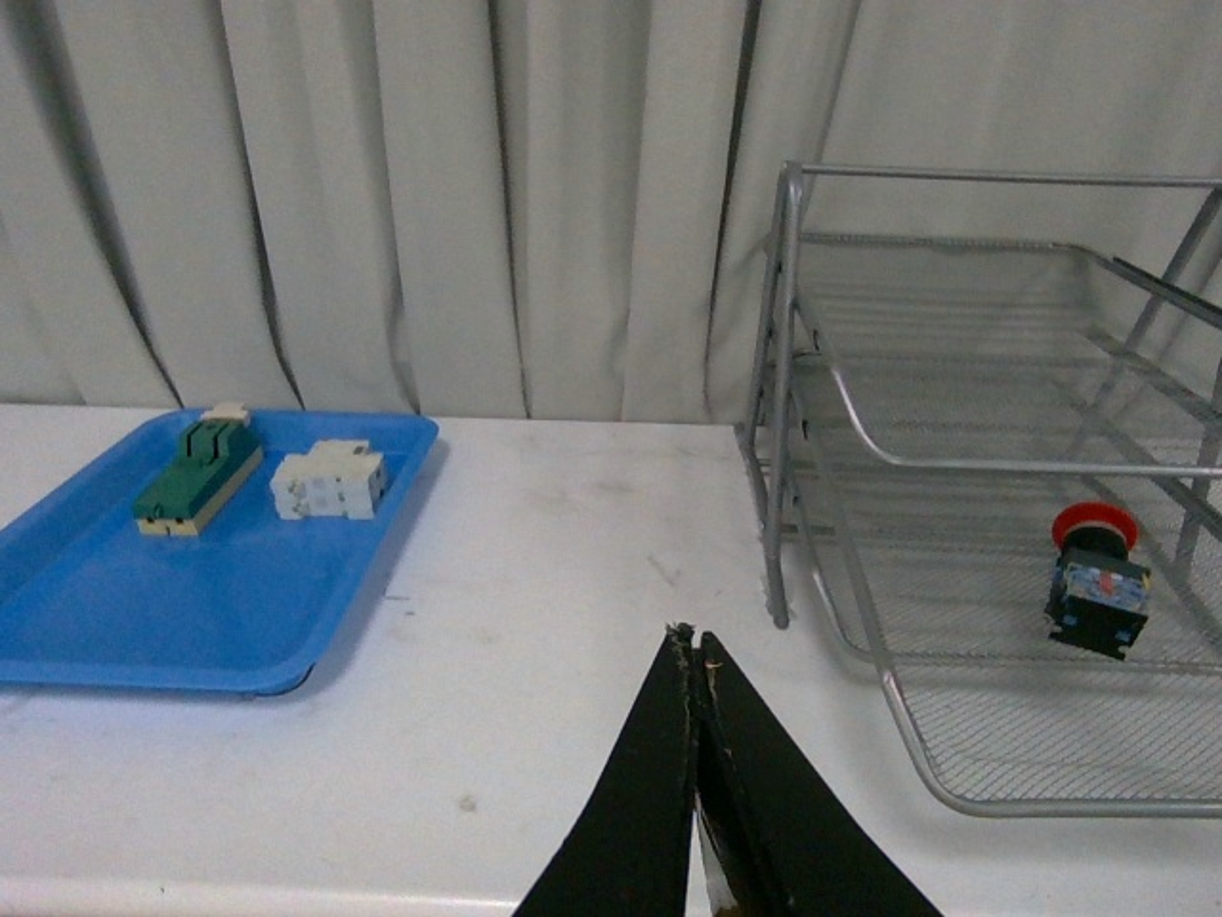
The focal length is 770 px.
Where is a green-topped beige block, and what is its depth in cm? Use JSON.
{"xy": [197, 478], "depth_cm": 59.7}
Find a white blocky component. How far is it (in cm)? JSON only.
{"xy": [329, 482], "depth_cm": 58.4}
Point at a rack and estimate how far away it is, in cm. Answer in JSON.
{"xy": [785, 400], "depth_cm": 50.4}
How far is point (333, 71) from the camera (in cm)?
57.0
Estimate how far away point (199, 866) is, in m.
0.352
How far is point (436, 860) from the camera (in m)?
0.356
